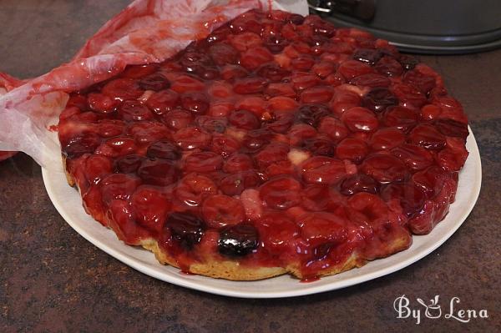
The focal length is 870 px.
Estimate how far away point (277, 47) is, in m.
0.72
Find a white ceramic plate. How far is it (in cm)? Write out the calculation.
Position in the image: (279, 283)
Edge pixels: (78, 233), (456, 229)
Size in pixels = sqrt((456 - 78)**2 + (233 - 229)**2) = 378 px
True size ~ 24.6 cm
Distance from the camera = focal length * true size / size in pixels = 870 * 24.6 / 378 = 56.6 cm
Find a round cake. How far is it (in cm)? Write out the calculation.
Position in the image: (269, 150)
Edge pixels: (65, 157), (463, 143)
Size in pixels = sqrt((463 - 65)**2 + (157 - 143)**2) = 398 px
True size ~ 27.5 cm
Distance from the camera = focal length * true size / size in pixels = 870 * 27.5 / 398 = 60.1 cm
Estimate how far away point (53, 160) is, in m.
0.64
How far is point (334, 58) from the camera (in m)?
0.70
